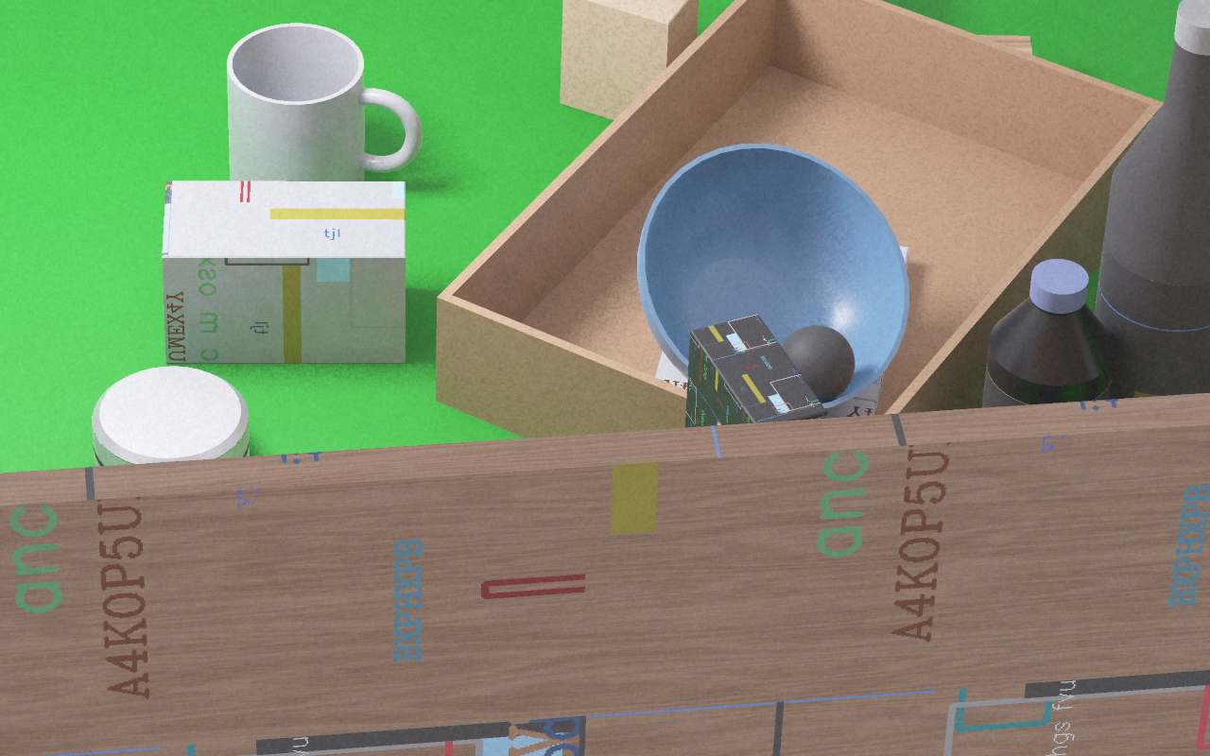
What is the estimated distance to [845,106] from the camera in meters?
2.873

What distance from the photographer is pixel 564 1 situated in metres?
2.821

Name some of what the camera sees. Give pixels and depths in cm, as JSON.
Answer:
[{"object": "ball", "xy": [821, 359], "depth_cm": 259.3}, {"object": "bowl", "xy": [772, 256], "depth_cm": 268.0}]

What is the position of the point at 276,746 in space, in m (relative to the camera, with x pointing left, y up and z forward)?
(0.138, -0.155, 2.003)

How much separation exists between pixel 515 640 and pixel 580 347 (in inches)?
28.42

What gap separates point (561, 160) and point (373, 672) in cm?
88.6

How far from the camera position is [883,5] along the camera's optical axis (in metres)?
2.831

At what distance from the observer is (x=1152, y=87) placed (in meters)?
2.902

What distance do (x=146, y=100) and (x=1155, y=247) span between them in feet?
2.217

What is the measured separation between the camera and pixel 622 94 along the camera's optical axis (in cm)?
284.4

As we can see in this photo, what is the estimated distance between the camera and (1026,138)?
2.828m

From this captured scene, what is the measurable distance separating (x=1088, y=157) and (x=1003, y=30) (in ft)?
0.531

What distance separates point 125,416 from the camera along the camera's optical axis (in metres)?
2.586

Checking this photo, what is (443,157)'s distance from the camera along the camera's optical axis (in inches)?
111.33

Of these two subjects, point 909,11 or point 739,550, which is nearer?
point 739,550

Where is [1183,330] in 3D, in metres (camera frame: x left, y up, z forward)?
(-0.308, 0.025, 2.537)

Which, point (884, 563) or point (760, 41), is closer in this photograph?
point (884, 563)
